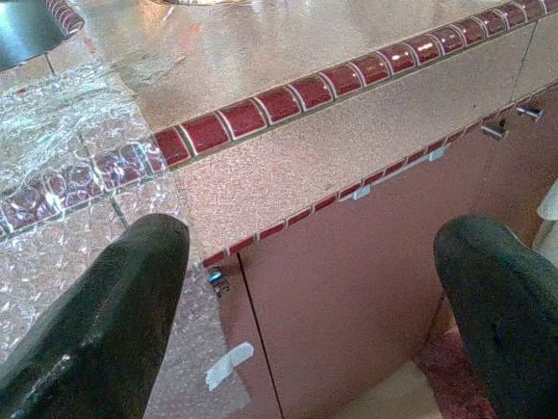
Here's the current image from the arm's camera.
Question: For this image, determine the depth of pixel x=240, y=263.
Answer: 32.7cm

Question: For this image, determine the depth of pixel x=120, y=192.
Answer: 17.0cm

Question: For this image, determine the depth of pixel x=498, y=189.
Answer: 55.4cm

Question: For this image, determine the depth of pixel x=361, y=180.
Answer: 26.7cm

Question: For this image, determine the depth of pixel x=361, y=217.
Answer: 38.1cm

Question: For this image, determine the depth of pixel x=188, y=248.
Answer: 10.3cm

Question: What's the camera's distance to pixel x=266, y=227?
Answer: 23.8cm

